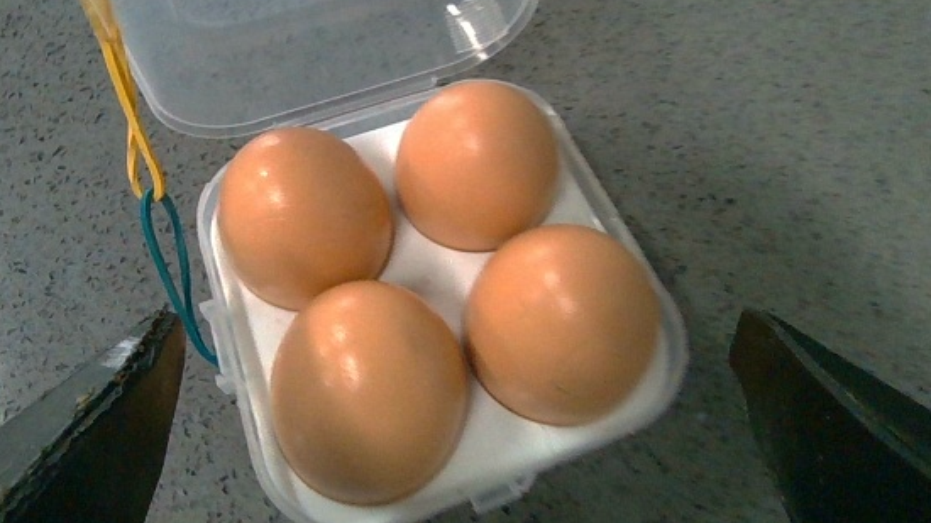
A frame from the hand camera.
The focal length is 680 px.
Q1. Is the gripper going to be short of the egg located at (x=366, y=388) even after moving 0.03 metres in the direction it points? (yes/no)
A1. no

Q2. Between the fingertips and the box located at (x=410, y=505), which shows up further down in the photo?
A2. The box located at (x=410, y=505) is further down in the photo.

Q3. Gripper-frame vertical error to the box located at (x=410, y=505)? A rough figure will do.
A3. The TCP, moving up or down in the gripper's own frame to center on the box located at (x=410, y=505), needs to go 0.06 metres down.

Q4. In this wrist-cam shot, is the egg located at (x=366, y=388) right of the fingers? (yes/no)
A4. no

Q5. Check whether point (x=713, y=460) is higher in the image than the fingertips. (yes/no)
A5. No.

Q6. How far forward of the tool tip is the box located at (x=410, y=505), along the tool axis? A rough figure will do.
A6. It's 0.01 metres.

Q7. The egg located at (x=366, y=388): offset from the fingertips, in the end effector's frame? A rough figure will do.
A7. Move 0.01 metres left, 0.03 metres down and 0.01 metres forward.

